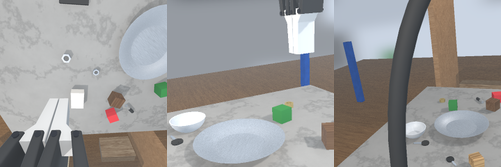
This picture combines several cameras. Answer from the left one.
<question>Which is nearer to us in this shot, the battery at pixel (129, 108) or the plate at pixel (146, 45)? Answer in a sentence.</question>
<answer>Of the battery at pixel (129, 108) and the plate at pixel (146, 45), the shallower in depth is the plate.</answer>
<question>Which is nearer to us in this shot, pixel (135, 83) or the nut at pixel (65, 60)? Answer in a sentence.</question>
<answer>Of pixel (135, 83) and the nut at pixel (65, 60), the shallower in depth is the nut at pixel (65, 60).</answer>
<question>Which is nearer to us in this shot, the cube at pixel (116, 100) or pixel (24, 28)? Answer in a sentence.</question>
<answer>Of the cube at pixel (116, 100) and pixel (24, 28), the shallower in depth is pixel (24, 28).</answer>
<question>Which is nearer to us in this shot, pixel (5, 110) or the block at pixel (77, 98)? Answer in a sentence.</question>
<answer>Of pixel (5, 110) and the block at pixel (77, 98), the shallower in depth is the block at pixel (77, 98).</answer>
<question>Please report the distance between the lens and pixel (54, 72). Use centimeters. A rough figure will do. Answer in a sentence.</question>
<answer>In camera coordinates, pixel (54, 72) has a depth of 34 cm.</answer>
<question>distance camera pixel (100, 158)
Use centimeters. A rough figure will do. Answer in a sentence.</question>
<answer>Pixel (100, 158) appears at a camera distance of 213 cm.</answer>
